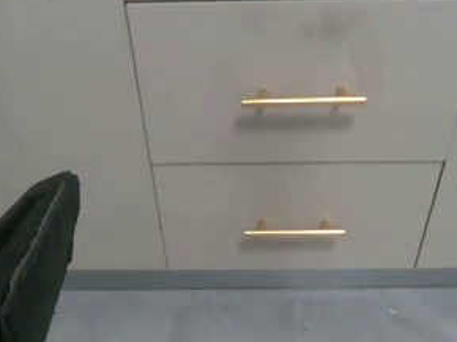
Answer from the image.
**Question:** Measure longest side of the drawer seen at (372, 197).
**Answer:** around 15.1 inches

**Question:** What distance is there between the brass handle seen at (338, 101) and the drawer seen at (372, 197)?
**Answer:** around 6.8 inches

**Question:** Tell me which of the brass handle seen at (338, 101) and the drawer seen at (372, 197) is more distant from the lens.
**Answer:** the drawer

